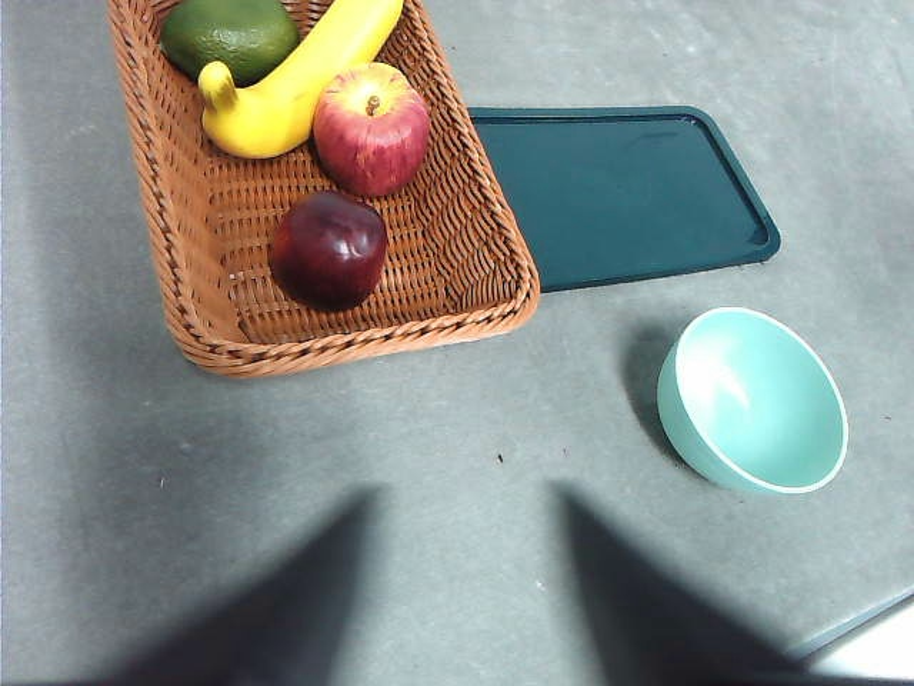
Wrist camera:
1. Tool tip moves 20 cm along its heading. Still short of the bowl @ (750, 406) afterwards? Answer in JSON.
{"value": true}
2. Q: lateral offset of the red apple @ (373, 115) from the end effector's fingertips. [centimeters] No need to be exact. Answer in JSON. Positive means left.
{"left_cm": 6}
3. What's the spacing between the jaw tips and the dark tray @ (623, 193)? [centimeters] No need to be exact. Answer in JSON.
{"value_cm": 44}
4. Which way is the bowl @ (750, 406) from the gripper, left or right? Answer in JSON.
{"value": "right"}
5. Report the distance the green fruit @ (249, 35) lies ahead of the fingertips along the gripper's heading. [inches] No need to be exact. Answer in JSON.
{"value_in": 13}
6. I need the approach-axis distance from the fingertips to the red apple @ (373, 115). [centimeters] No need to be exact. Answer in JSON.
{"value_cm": 29}
